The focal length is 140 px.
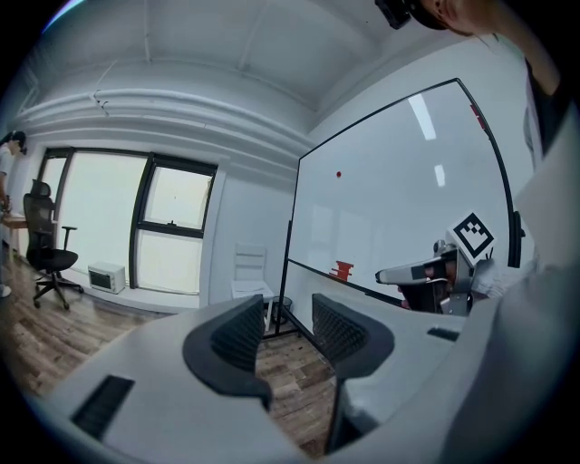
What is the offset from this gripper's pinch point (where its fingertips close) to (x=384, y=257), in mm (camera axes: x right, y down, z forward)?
(376, 59, 369)

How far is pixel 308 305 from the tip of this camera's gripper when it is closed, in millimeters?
1387

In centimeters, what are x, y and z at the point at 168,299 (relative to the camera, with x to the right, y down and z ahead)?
(-142.4, 82.6, 120.4)

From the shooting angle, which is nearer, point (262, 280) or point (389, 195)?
point (389, 195)

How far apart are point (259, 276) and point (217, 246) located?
615 mm

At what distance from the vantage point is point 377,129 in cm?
53.7

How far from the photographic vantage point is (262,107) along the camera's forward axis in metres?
1.45

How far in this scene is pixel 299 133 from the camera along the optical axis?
1242 mm

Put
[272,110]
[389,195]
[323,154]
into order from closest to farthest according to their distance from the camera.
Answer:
[389,195] → [323,154] → [272,110]

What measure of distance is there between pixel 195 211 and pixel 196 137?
2.918 ft

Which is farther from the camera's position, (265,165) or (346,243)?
(265,165)

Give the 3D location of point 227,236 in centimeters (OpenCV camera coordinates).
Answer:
(-67.9, 8.1, 145.5)

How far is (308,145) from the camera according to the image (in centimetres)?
136.1

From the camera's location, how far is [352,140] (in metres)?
0.68

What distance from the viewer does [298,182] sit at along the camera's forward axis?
1147 mm

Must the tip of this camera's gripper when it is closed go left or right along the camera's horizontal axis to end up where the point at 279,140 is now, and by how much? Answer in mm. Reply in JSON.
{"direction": "left", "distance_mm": 108}

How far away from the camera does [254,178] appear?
1587 millimetres

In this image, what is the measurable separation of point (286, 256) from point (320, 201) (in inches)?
20.79

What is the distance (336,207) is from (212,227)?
124.3cm

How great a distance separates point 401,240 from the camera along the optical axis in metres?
0.43

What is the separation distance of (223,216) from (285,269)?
0.90 metres

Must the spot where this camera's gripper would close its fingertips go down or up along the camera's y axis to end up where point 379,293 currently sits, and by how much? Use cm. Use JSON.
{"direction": "down", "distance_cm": 20.4}

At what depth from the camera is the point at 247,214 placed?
155.8 cm

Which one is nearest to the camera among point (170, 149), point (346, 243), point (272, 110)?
point (346, 243)

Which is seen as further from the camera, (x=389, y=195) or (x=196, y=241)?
(x=196, y=241)

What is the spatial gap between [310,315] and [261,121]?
1.93 m

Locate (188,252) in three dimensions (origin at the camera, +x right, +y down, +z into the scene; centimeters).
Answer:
(-123.4, 27.8, 145.2)
